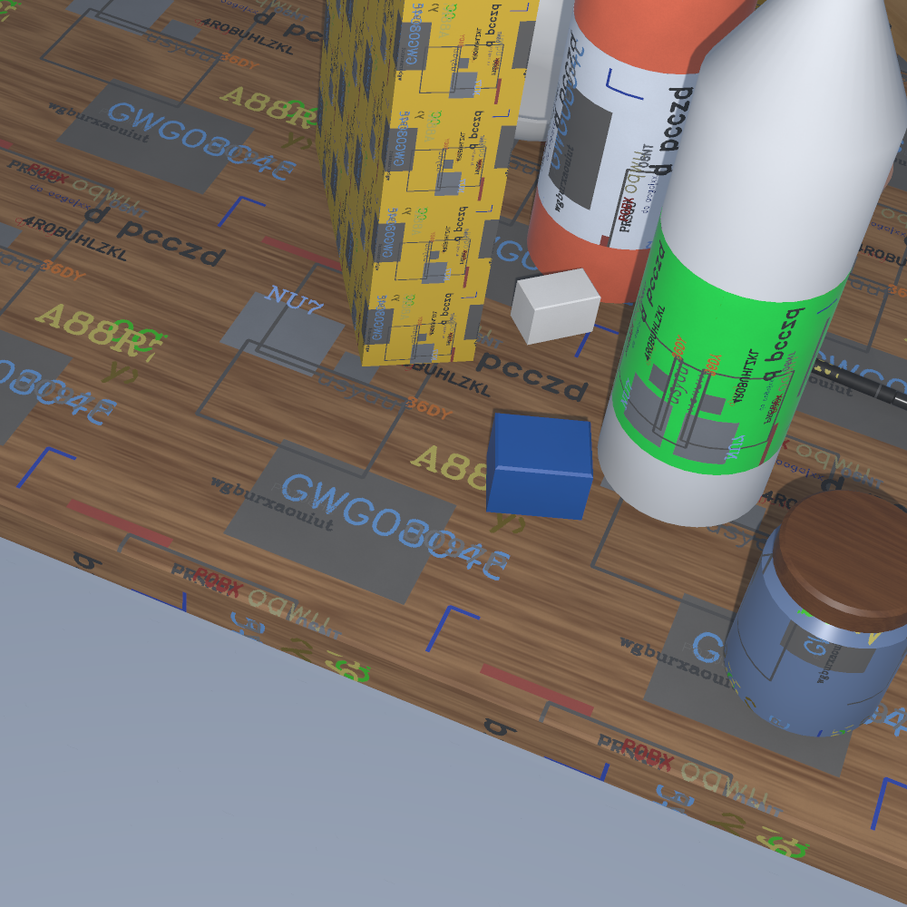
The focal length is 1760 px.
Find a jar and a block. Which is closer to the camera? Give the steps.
Jar: pixel (824, 615), depth ≈ 73.3 cm
Block: pixel (555, 306), depth ≈ 92.4 cm
Compare the depths: 73.3 < 92.4
Closer to the camera: jar
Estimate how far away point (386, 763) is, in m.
1.67
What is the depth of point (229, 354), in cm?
91.0
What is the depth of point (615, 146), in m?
0.89
